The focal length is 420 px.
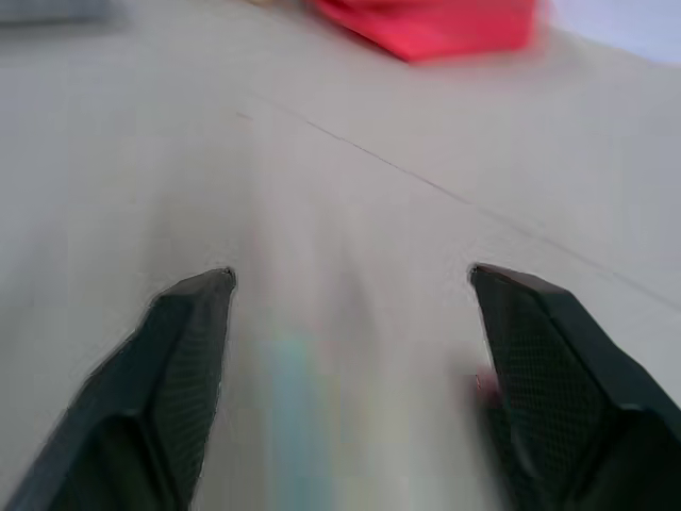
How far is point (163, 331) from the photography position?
0.216 feet

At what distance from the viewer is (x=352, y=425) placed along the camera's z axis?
0.442 ft

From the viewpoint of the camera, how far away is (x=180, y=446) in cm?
6.4

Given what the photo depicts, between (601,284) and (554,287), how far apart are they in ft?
0.520

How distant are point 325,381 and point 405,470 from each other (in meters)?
0.037

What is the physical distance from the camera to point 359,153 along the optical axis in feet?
0.865

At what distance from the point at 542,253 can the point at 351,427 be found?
0.466 feet

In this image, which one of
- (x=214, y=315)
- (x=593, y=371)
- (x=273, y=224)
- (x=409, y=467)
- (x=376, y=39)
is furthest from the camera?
(x=376, y=39)

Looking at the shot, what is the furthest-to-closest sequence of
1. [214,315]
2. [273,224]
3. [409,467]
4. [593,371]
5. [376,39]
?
[376,39] → [273,224] → [409,467] → [214,315] → [593,371]

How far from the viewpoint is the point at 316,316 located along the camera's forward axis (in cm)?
16.3

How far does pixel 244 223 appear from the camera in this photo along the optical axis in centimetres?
19.9

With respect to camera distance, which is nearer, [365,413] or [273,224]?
[365,413]

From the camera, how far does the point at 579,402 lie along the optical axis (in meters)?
0.060

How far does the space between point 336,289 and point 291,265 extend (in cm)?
2.3

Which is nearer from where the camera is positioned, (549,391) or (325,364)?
(549,391)

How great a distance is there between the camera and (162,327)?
6.7cm

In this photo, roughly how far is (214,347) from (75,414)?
0.028 metres

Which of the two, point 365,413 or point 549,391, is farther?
point 365,413

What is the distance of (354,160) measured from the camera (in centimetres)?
25.7

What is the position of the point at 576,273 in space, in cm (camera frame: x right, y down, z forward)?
(12.0, 0.9, 20.8)

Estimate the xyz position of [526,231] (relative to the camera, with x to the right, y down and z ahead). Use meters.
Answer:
(0.104, -0.013, 0.229)

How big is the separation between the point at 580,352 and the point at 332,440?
89mm

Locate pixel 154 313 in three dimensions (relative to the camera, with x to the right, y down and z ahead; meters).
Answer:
(-0.030, 0.010, 0.070)
